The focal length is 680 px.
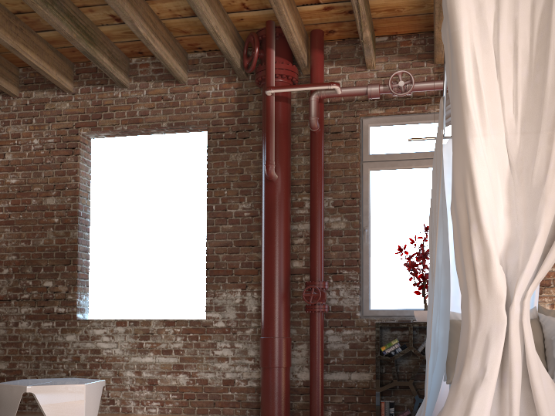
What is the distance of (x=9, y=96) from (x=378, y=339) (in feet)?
14.4

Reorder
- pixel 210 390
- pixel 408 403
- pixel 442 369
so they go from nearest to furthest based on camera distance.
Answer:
1. pixel 442 369
2. pixel 408 403
3. pixel 210 390

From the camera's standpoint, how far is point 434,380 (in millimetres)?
3978

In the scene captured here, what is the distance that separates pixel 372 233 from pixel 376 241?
85 mm

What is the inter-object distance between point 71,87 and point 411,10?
10.8ft

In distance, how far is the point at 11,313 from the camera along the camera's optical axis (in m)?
6.64

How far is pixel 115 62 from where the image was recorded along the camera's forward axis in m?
6.48

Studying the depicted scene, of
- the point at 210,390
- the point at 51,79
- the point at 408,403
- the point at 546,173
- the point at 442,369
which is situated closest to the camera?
the point at 546,173

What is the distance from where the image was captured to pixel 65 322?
21.3 feet

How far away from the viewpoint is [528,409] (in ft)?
7.50

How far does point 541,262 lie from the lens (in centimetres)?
238

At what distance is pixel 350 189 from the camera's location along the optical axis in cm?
608

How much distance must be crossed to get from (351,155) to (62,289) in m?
3.01

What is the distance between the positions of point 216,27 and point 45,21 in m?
1.58

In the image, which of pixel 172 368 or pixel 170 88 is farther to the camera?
pixel 170 88

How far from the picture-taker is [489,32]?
2461mm

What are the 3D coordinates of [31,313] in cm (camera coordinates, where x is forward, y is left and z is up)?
(659, 238, -103)

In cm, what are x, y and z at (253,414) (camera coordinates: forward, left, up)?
(592, 21, -184)

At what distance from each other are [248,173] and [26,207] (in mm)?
2262

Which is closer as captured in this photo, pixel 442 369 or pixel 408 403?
pixel 442 369

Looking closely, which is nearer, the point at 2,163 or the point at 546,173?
the point at 546,173

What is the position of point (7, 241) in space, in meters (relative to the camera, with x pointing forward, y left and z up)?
(6.77, 2.65, -0.33)

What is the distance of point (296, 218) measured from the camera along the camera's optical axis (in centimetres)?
614
